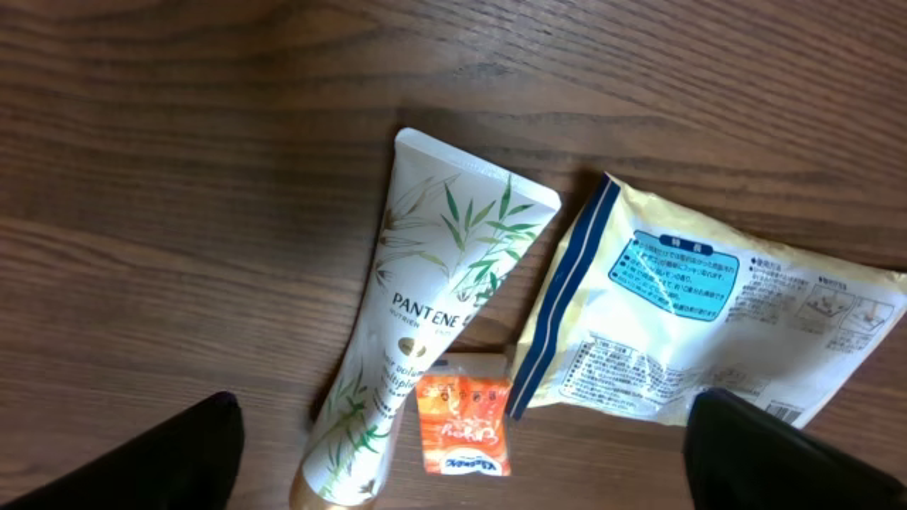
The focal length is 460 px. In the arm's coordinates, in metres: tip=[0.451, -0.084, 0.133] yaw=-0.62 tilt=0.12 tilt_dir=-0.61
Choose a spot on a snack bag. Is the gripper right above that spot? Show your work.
Snack bag: at (685, 306)
Going straight down, the gripper lands at: (421, 221)
Offset right in the picture ≈ 0.125 m
Offset up in the picture ≈ -0.045 m
Picture right, in the arm's axes = (cos(yaw), sin(yaw)) = (cos(-0.62), sin(-0.62)) = (0.814, -0.581)
Picture up, in the arm's axes = (-sin(yaw), cos(yaw)) = (0.581, 0.814)
Move = offset right × picture right + offset up × picture up = 0.125 × (0.814, -0.581) + (-0.045) × (0.581, 0.814) = (0.076, -0.109) m
New position = tip + move = (0.451, -0.084) + (0.076, -0.109) = (0.527, -0.193) m
Length of the move = √(0.076² + (-0.109)²) = 0.133 m
Lined up (within 0.02 m)? 0.133 ≥ 0.02, so no
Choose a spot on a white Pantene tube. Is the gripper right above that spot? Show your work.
White Pantene tube: at (468, 213)
Going straight down, the gripper lands at: (421, 221)
Offset right in the picture ≈ 0.020 m
Offset up in the picture ≈ 0.003 m
Picture right, in the arm's axes = (cos(yaw), sin(yaw)) = (cos(-0.62), sin(-0.62)) = (0.814, -0.581)
Picture up, in the arm's axes = (-sin(yaw), cos(yaw)) = (0.581, 0.814)
Move = offset right × picture right + offset up × picture up = 0.020 × (0.814, -0.581) + 0.003 × (0.581, 0.814) = (0.018, -0.009) m
New position = tip + move = (0.451, -0.084) + (0.018, -0.009) = (0.469, -0.093) m
Length of the move = √(0.018² + (-0.009)²) = 0.02012 m
Lined up (within 0.02 m)? 0.02012 ≥ 0.02, so no
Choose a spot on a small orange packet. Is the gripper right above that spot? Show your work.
Small orange packet: at (464, 384)
Going straight down, the gripper lands at: (421, 221)
Offset right in the picture ≈ 0.020 m
Offset up in the picture ≈ -0.094 m
Picture right, in the arm's axes = (cos(yaw), sin(yaw)) = (cos(-0.62), sin(-0.62)) = (0.814, -0.581)
Picture up, in the arm's axes = (-sin(yaw), cos(yaw)) = (0.581, 0.814)
Move = offset right × picture right + offset up × picture up = 0.020 × (0.814, -0.581) + (-0.094) × (0.581, 0.814) = (-0.038, -0.088) m
New position = tip + move = (0.451, -0.084) + (-0.038, -0.088) = (0.413, -0.172) m
Length of the move = √((-0.038)² + (-0.088)²) = 0.096 m
Lined up (within 0.02 m)? 0.096 ≥ 0.02, so no
